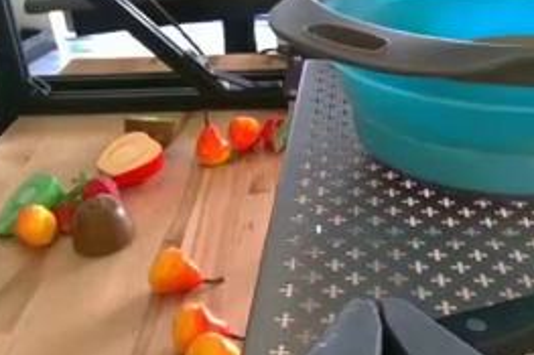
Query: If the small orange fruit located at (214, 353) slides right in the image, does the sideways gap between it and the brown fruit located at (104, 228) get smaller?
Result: No
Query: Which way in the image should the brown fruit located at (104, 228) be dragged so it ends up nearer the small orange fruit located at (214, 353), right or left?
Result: Right
